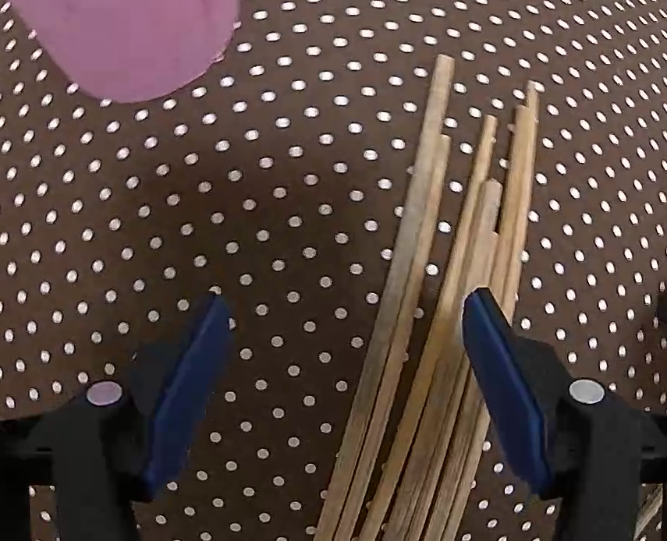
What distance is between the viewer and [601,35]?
15.2cm

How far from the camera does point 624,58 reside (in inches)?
5.99

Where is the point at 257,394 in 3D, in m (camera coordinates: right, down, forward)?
(-0.021, 0.035, 0.130)

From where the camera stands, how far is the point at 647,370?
0.145 m

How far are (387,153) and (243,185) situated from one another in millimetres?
43

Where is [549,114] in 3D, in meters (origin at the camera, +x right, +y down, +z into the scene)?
(0.074, -0.051, 0.145)

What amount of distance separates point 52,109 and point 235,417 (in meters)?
0.108

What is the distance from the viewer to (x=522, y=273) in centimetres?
14.0

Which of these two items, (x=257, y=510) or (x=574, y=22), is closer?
(x=257, y=510)

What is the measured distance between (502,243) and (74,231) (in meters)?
0.127

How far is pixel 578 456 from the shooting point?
0.221 feet

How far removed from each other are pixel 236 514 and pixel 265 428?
0.031 m

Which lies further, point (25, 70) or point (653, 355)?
point (653, 355)

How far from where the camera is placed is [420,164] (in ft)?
0.457

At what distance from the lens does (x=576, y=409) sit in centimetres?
7.4

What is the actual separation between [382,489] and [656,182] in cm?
14.5

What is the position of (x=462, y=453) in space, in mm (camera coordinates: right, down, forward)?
(38, 57, 136)

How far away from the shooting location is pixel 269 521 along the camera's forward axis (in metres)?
0.129

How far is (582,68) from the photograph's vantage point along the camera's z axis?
149 millimetres
